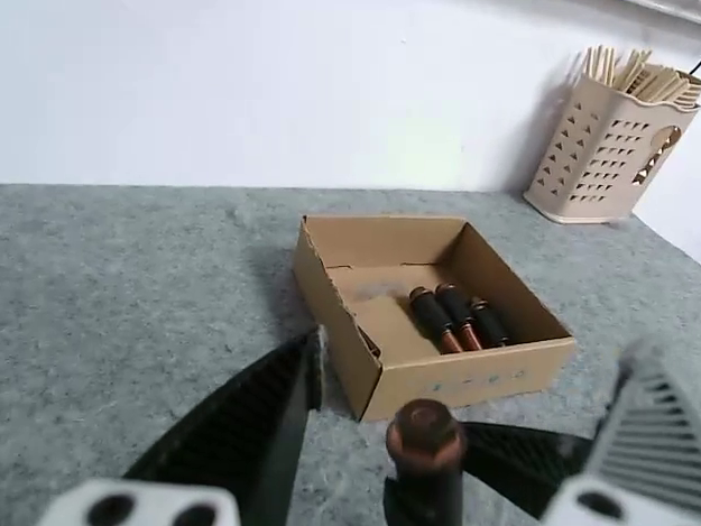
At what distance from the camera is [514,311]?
395mm

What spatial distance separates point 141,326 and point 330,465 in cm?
14.9

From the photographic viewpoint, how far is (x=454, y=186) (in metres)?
0.62

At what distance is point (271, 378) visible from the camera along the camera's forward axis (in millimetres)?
110

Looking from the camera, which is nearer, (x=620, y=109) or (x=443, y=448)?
(x=443, y=448)

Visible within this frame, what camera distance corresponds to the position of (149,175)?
453 mm

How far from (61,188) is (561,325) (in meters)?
0.41

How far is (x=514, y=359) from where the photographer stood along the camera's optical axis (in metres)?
0.32

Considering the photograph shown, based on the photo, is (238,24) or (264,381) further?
(238,24)

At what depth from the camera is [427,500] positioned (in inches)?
5.21

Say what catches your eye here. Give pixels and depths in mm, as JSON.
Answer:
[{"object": "sleeved bolt", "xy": [426, 442], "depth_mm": 128}]

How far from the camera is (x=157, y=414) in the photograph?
10.88 inches

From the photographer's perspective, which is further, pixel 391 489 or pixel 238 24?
pixel 238 24

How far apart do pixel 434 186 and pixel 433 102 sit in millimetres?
107

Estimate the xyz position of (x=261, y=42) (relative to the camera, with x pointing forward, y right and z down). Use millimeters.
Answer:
(423, -74, -184)

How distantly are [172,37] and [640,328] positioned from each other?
0.47 metres

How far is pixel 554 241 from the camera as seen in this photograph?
574 millimetres

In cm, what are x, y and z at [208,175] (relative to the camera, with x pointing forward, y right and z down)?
(47.6, -13.4, -8.2)
